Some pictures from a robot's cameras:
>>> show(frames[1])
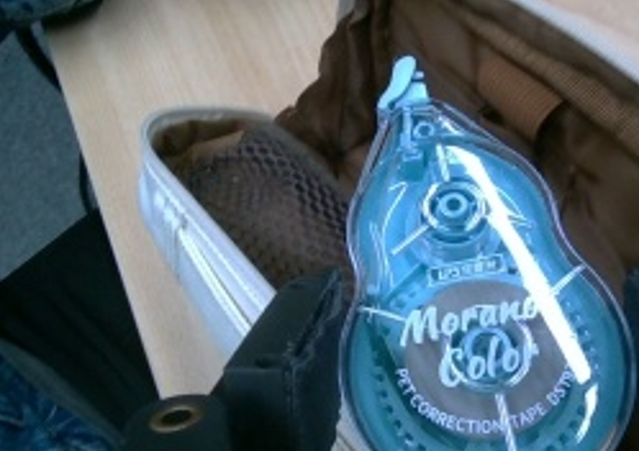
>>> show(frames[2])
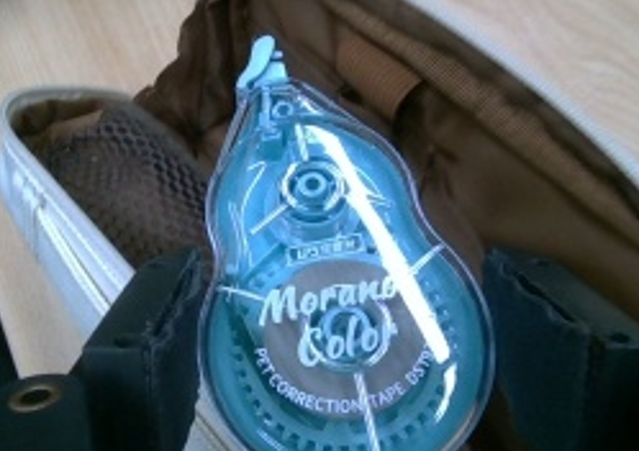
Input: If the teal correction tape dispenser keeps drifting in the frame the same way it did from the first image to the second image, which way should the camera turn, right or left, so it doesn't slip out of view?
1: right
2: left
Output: 2
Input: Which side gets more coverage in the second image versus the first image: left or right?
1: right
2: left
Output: 1
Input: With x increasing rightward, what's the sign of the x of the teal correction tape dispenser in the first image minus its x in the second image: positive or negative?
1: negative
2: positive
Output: 2
